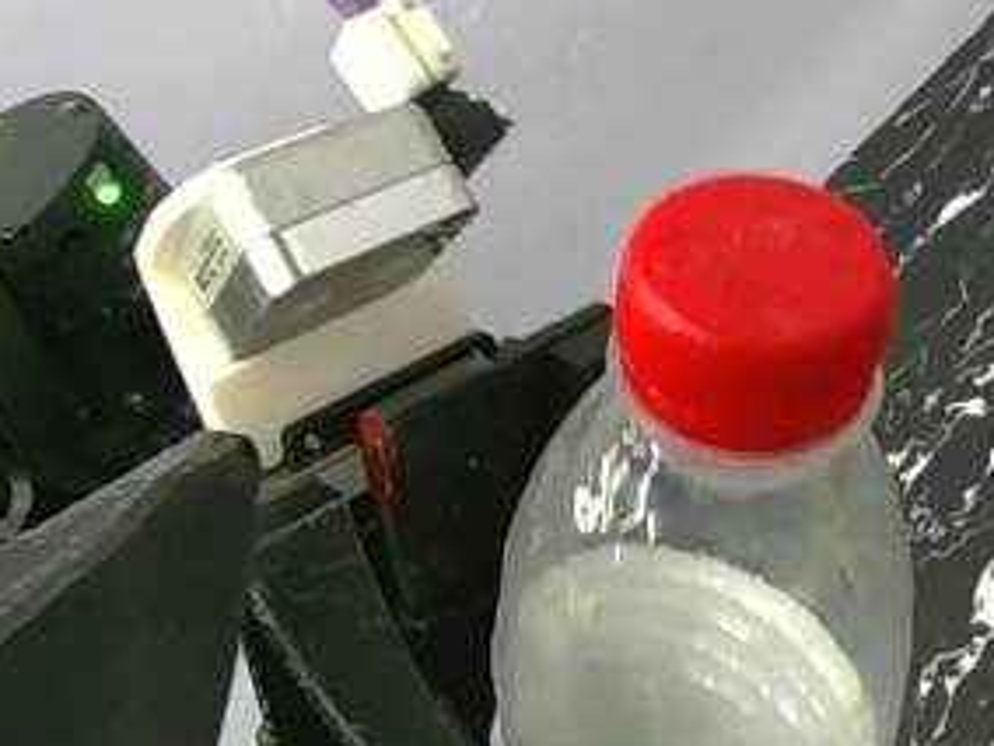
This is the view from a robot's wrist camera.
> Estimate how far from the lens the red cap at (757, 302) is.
roughly 14.9 centimetres
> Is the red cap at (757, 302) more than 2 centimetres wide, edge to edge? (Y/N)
Y
